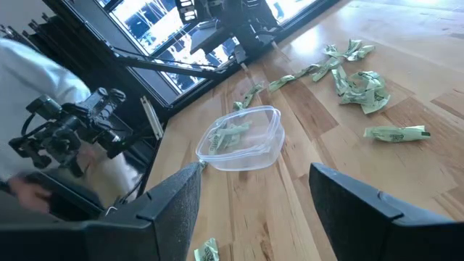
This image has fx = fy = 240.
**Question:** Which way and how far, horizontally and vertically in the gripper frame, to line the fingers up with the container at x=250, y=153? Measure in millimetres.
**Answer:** 8 to the right; 85 down

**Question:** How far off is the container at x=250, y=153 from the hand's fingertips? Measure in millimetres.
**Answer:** 210

